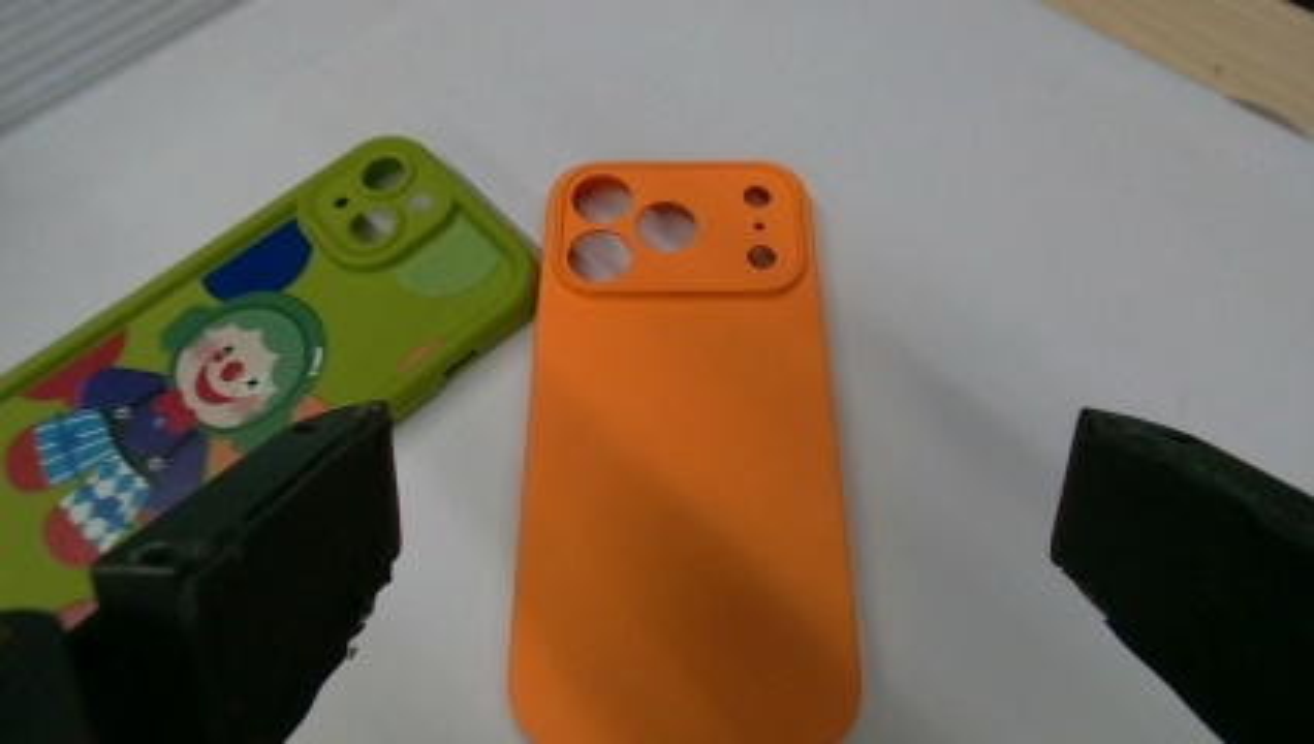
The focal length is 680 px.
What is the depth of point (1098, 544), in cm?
8.4
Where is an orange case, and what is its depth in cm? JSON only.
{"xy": [686, 630], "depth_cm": 14.4}
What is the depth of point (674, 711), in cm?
13.8
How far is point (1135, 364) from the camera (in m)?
0.18
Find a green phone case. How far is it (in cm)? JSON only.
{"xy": [345, 302], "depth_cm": 17.8}
